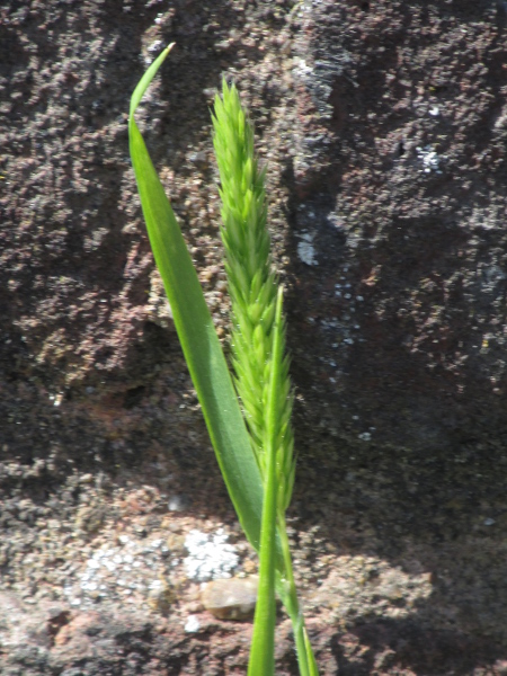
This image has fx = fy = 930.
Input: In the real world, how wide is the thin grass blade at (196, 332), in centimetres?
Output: 0.6 centimeters.
